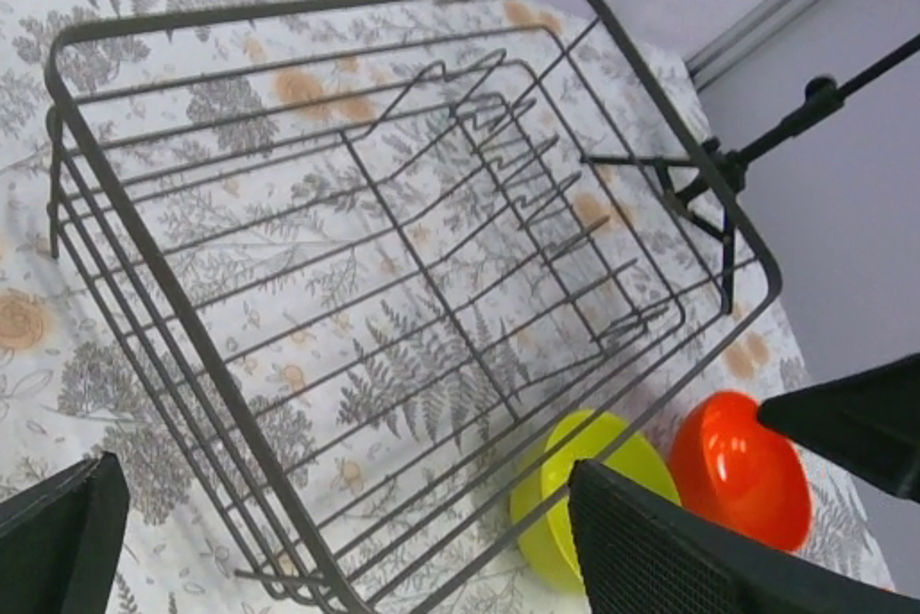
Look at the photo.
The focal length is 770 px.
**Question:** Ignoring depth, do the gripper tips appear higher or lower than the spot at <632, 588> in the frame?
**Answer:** In the frame, the gripper tips appear higher than the spot at <632, 588>.

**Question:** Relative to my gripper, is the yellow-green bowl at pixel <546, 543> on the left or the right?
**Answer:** Easy: right.

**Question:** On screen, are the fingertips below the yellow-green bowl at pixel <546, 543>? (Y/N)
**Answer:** N.

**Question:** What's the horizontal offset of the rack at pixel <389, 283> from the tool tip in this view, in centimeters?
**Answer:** From here, 2.3 cm to the right.

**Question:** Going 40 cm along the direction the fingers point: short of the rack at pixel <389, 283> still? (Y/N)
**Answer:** N

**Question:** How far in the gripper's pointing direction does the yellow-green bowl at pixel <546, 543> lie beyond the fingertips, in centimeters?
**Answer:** Approx. 11.6 cm.

